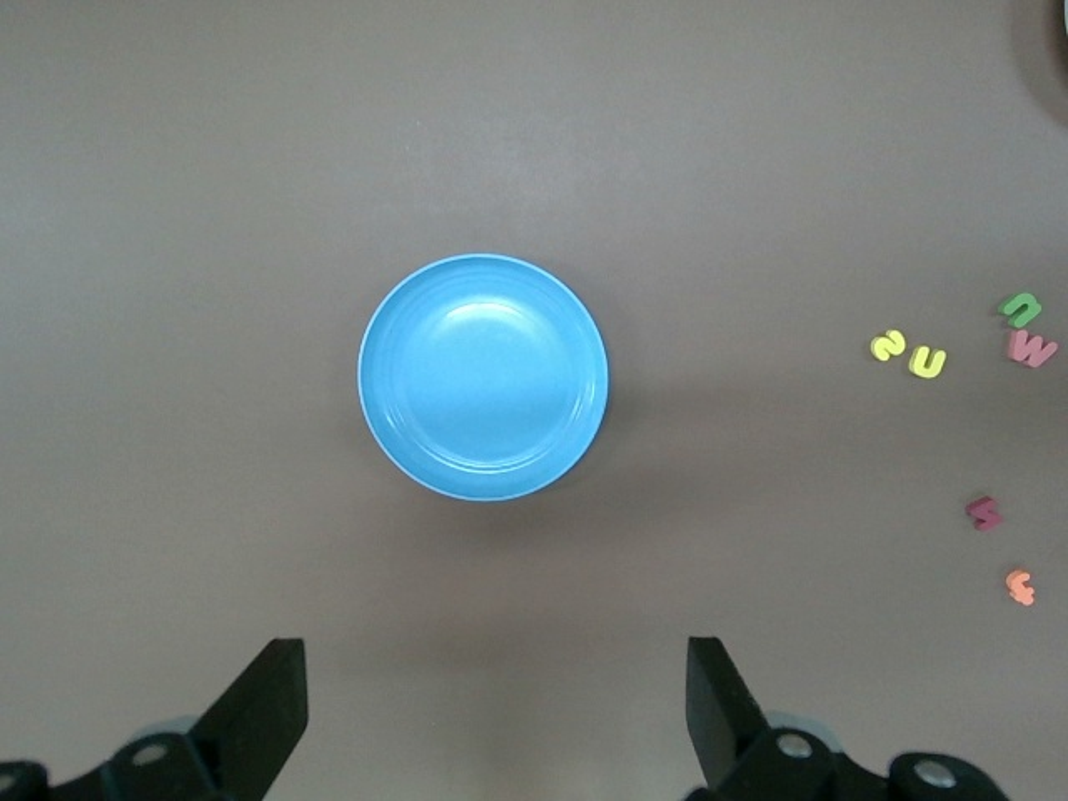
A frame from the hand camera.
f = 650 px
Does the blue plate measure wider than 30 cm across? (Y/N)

N

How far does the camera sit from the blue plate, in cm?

52 cm from the camera.

